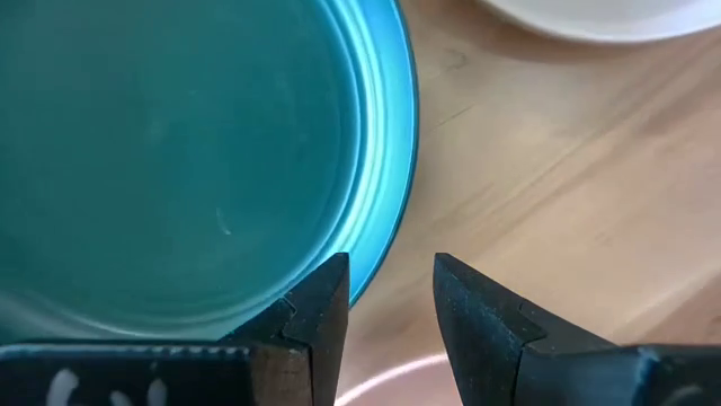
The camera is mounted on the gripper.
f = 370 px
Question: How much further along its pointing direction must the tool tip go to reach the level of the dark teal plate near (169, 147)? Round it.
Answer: Around 5 cm

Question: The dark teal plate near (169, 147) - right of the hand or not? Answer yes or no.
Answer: No

